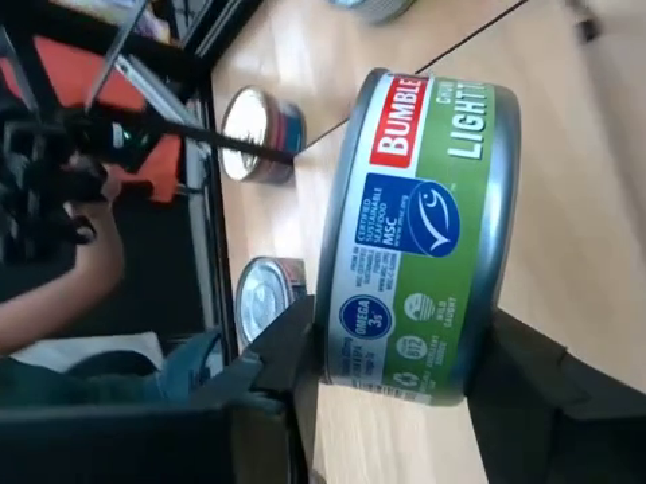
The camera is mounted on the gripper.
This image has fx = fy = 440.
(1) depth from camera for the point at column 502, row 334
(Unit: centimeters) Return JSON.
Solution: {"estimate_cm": 8.0}
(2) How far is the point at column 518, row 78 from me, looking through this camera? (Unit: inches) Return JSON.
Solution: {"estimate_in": 7.8}
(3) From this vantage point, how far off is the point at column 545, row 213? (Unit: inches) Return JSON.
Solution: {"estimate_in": 7.1}
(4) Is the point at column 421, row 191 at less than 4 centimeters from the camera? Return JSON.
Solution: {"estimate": false}
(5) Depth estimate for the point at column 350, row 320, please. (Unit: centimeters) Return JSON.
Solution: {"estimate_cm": 8.7}
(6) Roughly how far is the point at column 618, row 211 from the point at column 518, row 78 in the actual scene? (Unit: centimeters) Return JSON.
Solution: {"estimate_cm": 7.8}
